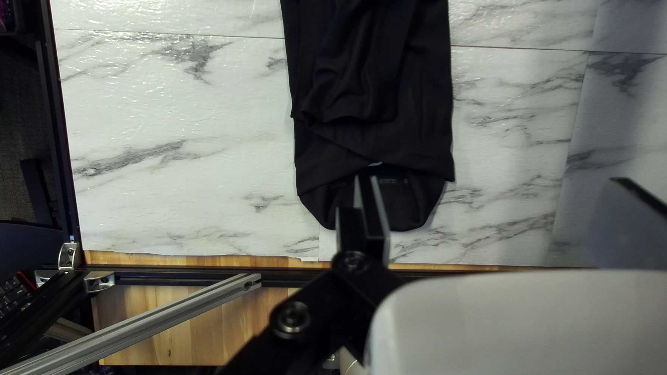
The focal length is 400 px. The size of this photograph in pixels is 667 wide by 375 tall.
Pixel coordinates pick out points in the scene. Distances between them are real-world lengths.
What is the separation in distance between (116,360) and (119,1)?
47.7cm

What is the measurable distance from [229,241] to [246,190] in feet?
0.24

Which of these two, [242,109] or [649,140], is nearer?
[242,109]

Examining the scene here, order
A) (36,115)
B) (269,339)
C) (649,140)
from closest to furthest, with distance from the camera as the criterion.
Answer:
(269,339) → (649,140) → (36,115)

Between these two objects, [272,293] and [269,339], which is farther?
[272,293]

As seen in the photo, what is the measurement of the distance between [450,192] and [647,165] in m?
0.25

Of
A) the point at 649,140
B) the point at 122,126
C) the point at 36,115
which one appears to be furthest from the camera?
the point at 36,115

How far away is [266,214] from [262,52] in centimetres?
19.7

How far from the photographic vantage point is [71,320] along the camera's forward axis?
1.705ft

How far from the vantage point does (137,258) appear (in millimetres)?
514

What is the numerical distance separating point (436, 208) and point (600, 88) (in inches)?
9.45

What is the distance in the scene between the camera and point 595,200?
529 mm

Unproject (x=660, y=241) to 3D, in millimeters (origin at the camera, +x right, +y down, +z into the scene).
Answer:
(97, 16, 121)

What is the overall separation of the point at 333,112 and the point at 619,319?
0.38 m

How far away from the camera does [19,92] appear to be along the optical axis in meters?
1.19

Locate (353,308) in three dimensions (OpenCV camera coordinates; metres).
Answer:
(0.005, 0.031, 0.102)

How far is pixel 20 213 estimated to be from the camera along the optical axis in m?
1.30

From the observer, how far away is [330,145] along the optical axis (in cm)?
46.1

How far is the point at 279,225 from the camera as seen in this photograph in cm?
51.0

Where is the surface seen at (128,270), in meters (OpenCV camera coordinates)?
(-0.266, 0.108, 0.505)

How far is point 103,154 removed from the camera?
47.1 centimetres

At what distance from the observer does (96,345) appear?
1.206 feet
